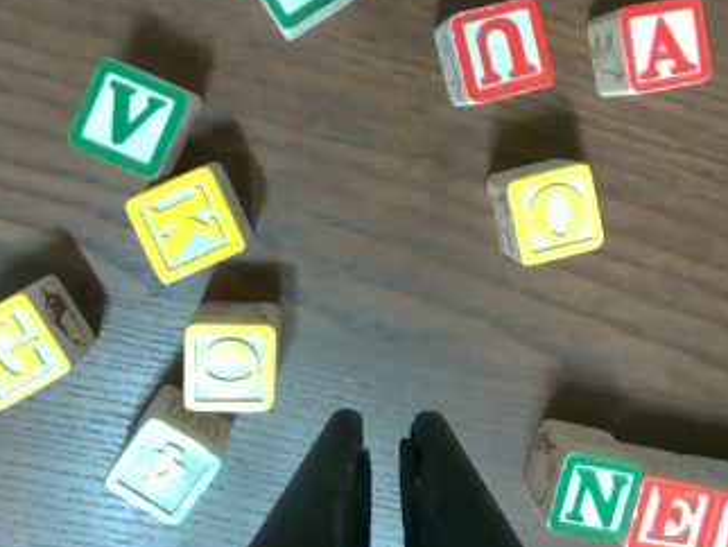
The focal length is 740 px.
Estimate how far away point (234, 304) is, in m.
0.27
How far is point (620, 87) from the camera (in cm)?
25.7
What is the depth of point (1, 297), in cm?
26.2
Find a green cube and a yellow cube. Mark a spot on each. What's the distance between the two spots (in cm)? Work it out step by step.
Green cube: pixel (136, 114), depth ≈ 23.2 cm
Yellow cube: pixel (186, 215), depth ≈ 23.6 cm
Gap across the image ≈ 3.5 cm
Depth gap = 23.6 - 23.2 = 0.4 cm
Straight-line distance = sqrt(gap across the image^2 + depth gap^2) = sqrt(3.5^2 + 0.4^2) = 3.5 cm
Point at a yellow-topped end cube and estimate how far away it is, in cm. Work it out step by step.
Location: (543, 193)
Opposite edges: (535, 167), (558, 259)
Apparent size = sqrt((558 - 535)^2 + (259 - 167)^2) = 95 px
Physical size ≈ 3.2 cm
Distance from the camera = focal length * physical size / apparent size = 740 * 3.2 / 95 = 24.9 cm
